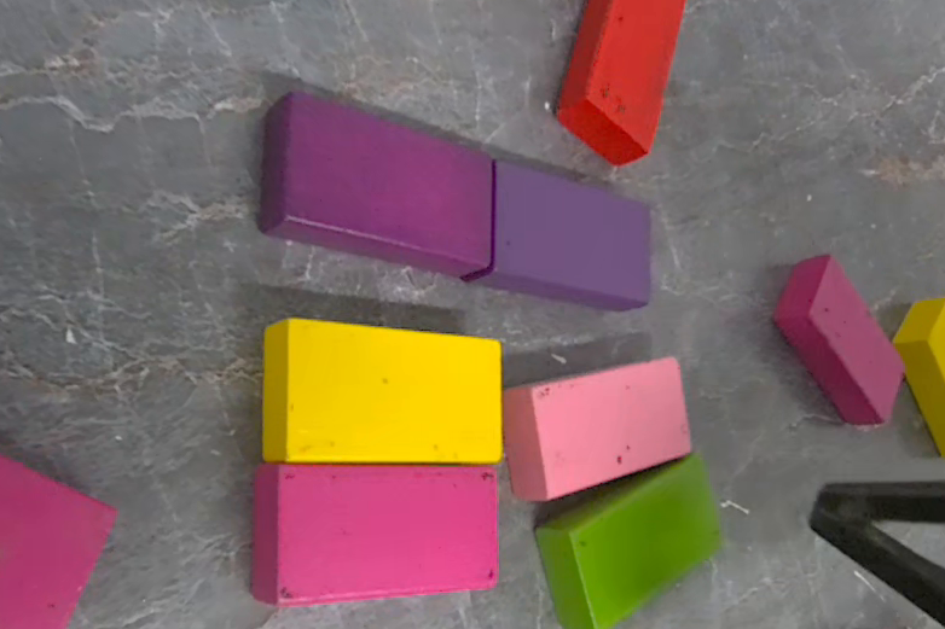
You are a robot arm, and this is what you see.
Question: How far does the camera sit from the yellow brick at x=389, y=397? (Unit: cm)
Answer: 19.1

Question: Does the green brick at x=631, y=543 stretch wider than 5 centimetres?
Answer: No

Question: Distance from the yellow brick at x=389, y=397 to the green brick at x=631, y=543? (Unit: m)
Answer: 0.088

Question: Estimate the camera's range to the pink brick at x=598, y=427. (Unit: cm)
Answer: 22.7

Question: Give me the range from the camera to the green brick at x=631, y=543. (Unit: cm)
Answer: 23.0

